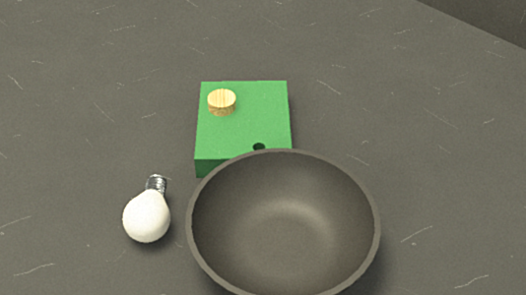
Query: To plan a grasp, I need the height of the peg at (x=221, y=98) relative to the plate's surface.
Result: Around 0.8 cm.
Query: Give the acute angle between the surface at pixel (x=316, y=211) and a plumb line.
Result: Around 62 deg.
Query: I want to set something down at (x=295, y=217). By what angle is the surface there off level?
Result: Around 0 deg.
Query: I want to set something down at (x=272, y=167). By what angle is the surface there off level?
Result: Around 62 deg.
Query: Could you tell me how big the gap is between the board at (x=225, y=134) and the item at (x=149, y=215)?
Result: Around 2.1 cm.
